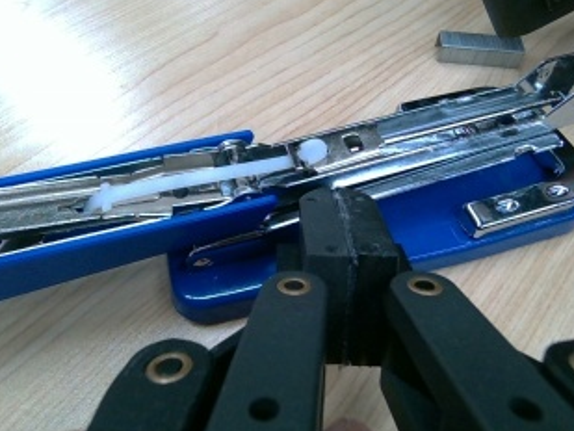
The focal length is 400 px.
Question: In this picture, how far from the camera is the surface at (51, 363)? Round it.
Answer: 10 cm

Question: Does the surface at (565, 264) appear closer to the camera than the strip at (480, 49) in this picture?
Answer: yes

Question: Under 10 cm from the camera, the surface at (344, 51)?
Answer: no

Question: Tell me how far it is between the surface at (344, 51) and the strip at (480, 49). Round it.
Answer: 6 cm

